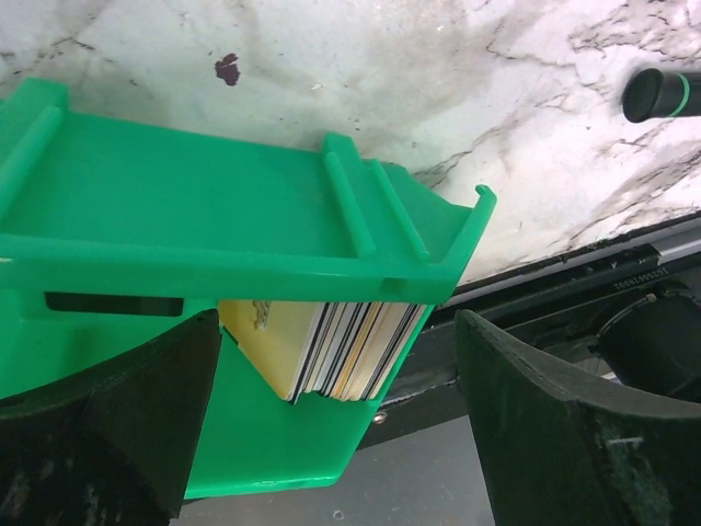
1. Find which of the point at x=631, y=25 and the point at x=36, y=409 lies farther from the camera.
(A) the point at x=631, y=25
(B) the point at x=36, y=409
A
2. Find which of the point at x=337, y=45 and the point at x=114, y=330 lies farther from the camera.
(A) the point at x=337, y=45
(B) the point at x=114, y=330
B
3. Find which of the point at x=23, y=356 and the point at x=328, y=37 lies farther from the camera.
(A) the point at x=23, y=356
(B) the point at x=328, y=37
A
